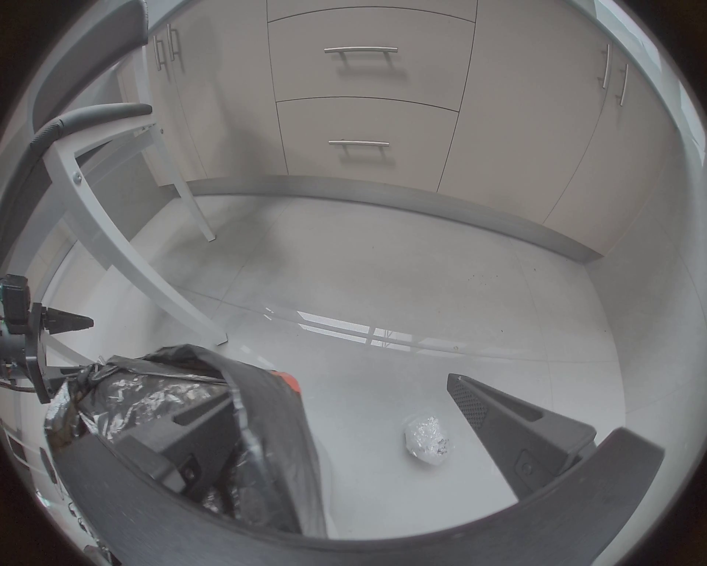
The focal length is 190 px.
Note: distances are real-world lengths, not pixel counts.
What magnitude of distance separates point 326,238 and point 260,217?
0.266m

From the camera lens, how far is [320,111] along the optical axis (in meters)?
0.373

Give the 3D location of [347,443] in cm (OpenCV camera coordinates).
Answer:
(-1.0, 25.9, 25.4)

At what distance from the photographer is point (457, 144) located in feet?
1.200

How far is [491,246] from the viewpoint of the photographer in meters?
0.530

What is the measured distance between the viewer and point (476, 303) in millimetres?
408

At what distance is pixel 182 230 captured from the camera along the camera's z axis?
22.34 inches

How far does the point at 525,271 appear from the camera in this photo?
0.473m

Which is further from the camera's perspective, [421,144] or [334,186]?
[334,186]

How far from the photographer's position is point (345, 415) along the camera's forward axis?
0.280m

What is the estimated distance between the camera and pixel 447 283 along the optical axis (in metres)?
0.441

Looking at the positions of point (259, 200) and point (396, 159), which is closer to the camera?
point (396, 159)

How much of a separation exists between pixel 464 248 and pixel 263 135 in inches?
26.88

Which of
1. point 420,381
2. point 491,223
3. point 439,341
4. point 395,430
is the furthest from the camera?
point 491,223

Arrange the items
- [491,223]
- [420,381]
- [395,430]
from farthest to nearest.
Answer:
[491,223] → [420,381] → [395,430]

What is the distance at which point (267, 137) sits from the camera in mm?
444

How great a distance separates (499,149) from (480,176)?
0.088 meters

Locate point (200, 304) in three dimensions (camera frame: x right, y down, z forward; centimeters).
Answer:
(-37.7, 5.3, 39.1)

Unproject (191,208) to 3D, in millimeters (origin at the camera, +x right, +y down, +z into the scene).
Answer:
(-462, -213, 419)

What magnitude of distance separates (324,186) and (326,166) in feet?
0.384

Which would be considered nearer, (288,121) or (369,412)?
(369,412)

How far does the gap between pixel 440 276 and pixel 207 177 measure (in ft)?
2.941

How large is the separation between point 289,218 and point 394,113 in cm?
42.7
